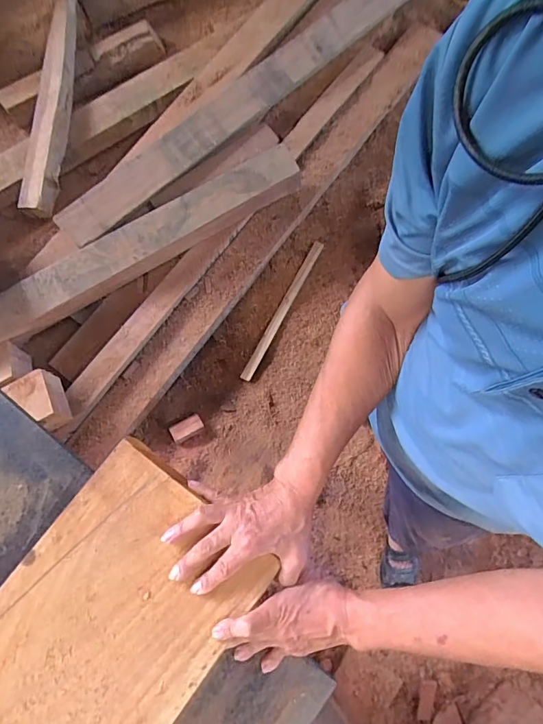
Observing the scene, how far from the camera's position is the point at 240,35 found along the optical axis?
188.8cm

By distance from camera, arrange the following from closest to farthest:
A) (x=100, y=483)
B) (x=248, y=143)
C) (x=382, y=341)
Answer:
(x=382, y=341) < (x=100, y=483) < (x=248, y=143)

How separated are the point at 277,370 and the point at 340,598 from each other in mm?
1032

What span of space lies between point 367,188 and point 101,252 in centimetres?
103.3

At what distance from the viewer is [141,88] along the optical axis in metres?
1.566

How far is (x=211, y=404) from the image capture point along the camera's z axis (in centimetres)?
144.5

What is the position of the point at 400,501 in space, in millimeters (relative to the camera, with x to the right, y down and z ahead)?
(227, 246, 761)

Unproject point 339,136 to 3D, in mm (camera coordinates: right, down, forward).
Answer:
(256, -853, 1637)

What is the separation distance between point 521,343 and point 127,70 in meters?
2.065

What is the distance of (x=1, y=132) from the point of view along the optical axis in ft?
4.987

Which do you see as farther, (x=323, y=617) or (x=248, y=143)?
(x=248, y=143)

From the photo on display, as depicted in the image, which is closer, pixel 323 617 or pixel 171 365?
pixel 323 617

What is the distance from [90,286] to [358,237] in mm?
935

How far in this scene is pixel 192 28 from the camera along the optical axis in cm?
191.5

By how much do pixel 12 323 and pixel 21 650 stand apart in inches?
39.13

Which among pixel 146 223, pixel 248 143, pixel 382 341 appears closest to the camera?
pixel 382 341

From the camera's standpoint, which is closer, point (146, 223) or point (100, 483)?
point (100, 483)

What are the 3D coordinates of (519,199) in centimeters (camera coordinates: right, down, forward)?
(13.1, -8.6, 22.9)

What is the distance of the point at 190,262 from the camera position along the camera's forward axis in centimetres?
139.6

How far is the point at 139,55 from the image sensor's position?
1.718m

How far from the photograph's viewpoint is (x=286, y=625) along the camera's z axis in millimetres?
474

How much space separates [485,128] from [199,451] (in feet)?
4.164

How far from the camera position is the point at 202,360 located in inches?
57.55
